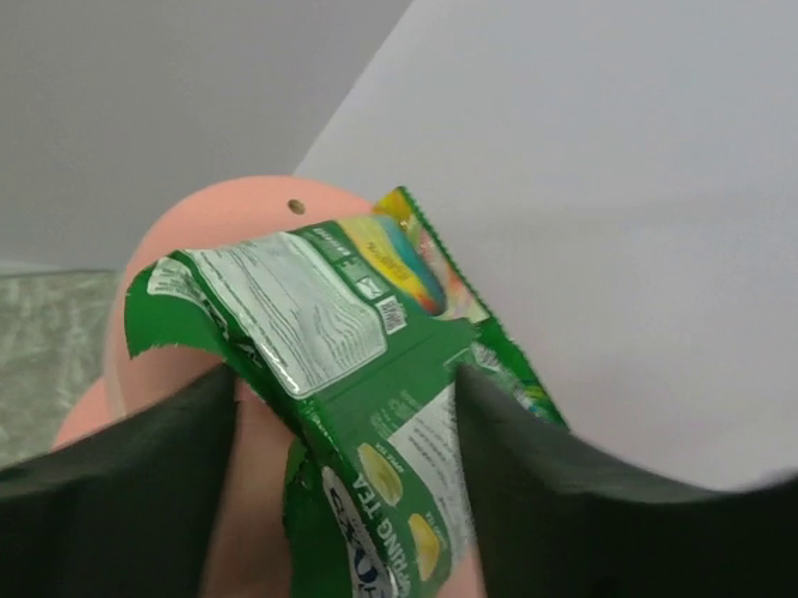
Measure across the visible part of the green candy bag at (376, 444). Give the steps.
True size ≈ 11.7 cm
Edges: (265, 237), (448, 576)
Size in pixels = √((448 - 265)² + (576 - 237)²) = 385 px
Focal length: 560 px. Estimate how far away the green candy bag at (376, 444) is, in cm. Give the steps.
Distance from the camera = focal length × true size / size in pixels = 560 × 11.7 / 385 = 17.0 cm
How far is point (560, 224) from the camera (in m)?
0.332
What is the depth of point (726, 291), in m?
0.272
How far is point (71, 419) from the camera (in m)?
0.309
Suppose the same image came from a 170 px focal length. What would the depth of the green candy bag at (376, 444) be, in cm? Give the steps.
Distance from the camera = focal length × true size / size in pixels = 170 × 11.7 / 385 = 5.2 cm
